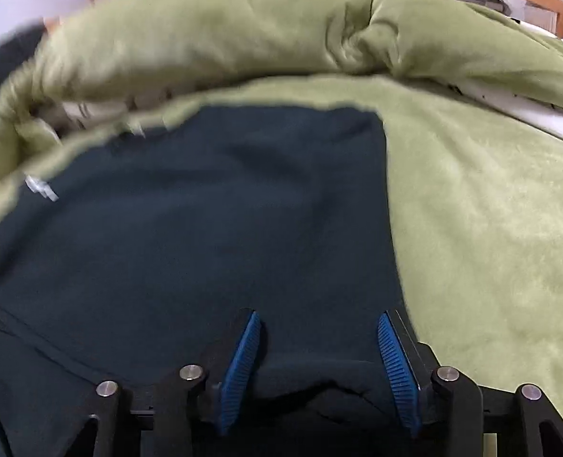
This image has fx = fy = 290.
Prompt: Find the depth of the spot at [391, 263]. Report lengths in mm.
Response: 144 mm

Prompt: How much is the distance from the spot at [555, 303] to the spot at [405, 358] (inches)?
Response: 4.6 in

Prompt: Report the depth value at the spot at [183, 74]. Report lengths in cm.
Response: 38.8 cm

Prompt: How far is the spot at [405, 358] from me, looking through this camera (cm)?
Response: 7.9 cm

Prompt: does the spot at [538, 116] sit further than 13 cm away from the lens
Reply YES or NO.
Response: YES

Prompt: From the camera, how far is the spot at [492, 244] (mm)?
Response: 146 mm

